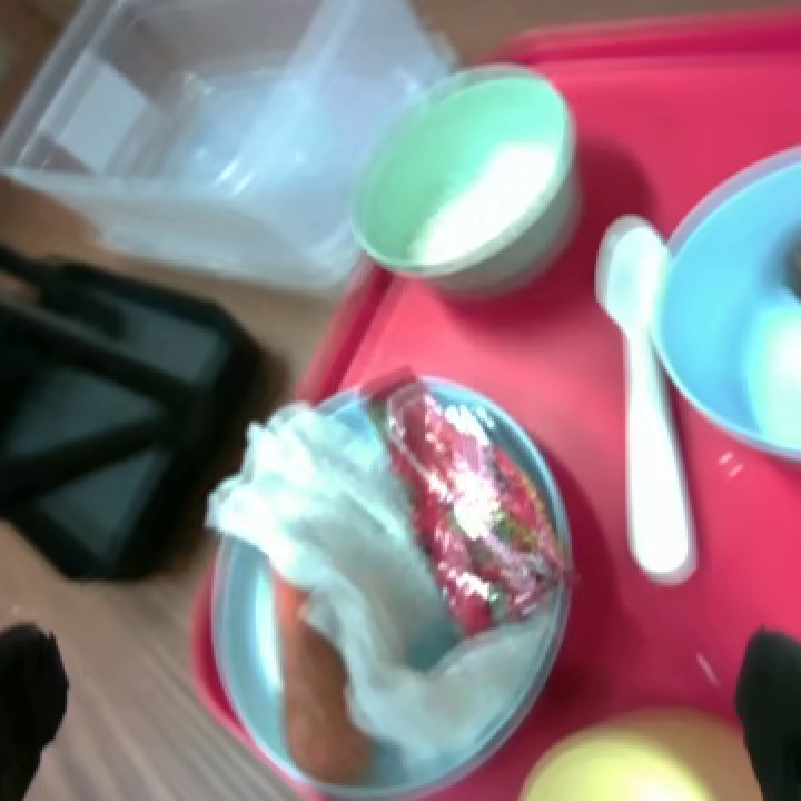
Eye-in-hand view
Question: If this photo were printed across a two-page spread, which page would the blue plate at pixel (248, 633) be on, left or right?
Answer: left

Question: To put the blue plate at pixel (248, 633) at the image centre by sliding the object itself, should it move right or left?
Answer: right

